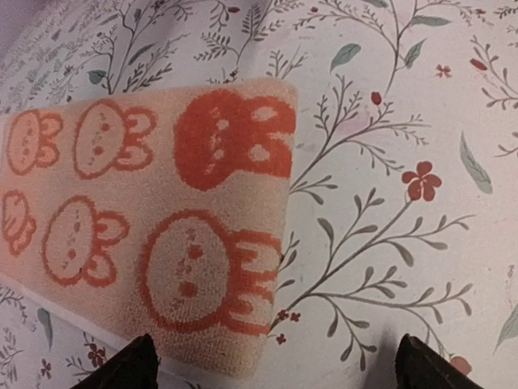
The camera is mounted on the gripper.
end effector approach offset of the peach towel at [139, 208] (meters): 0.053
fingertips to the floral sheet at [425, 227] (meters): 0.076
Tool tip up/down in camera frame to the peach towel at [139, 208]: up
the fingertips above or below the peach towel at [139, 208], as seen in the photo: below
